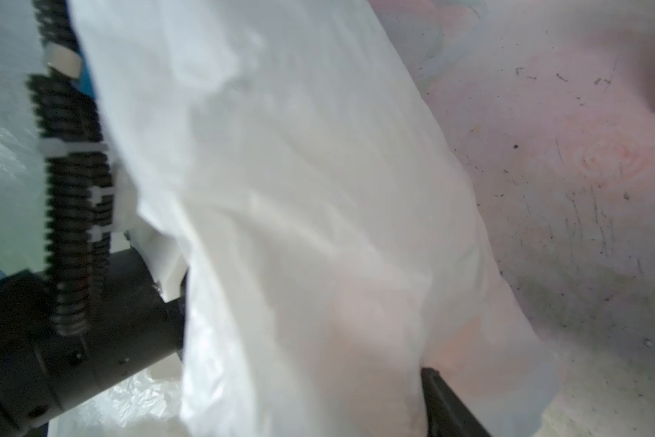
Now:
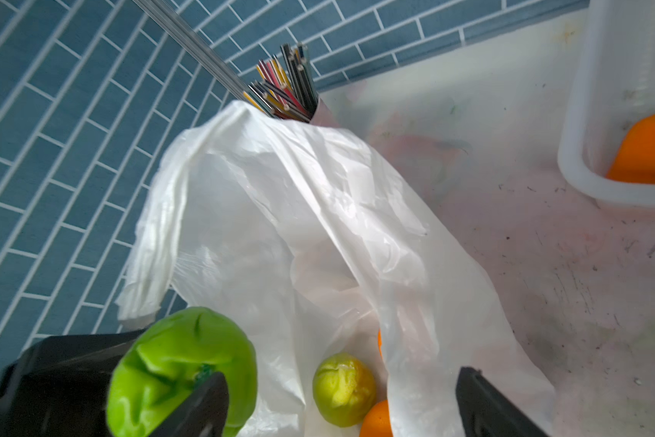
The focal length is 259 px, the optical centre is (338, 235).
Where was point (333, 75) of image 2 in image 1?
out of view
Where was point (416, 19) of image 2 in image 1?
out of view
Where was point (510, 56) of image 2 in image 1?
out of view
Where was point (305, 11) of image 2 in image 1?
out of view
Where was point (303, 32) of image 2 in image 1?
out of view
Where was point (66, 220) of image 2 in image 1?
out of view
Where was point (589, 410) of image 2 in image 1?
[579, 373]
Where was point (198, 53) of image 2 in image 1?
out of view
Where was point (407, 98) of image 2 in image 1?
out of view
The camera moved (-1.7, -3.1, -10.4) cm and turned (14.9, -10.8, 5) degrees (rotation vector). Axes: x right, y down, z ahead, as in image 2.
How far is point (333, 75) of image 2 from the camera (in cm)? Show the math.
In image 1: out of view, so can't triangulate
Estimated depth ≈ 60.4 cm
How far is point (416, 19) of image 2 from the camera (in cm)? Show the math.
In image 1: out of view, so can't triangulate
Estimated depth ≈ 44.2 cm
